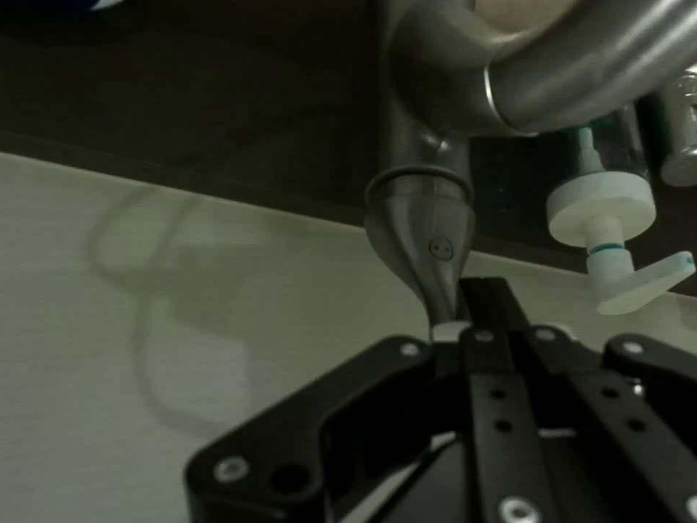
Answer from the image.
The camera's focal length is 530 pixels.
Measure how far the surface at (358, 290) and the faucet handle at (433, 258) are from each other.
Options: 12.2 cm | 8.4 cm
12.2 cm
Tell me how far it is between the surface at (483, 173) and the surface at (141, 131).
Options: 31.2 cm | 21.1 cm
21.1 cm
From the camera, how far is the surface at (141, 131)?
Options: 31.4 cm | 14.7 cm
31.4 cm
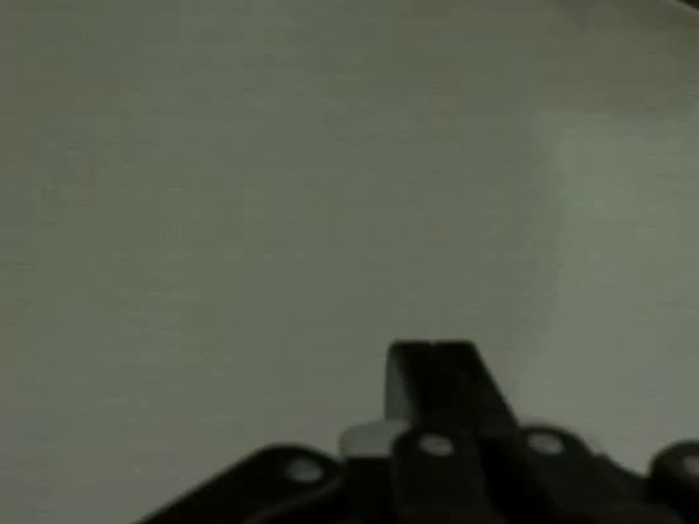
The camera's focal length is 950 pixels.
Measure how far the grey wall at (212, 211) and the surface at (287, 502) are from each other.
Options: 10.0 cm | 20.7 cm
20.7 cm
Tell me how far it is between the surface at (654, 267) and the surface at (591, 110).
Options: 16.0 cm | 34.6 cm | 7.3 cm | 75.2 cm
7.3 cm
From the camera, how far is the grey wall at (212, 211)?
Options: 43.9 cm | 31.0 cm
31.0 cm
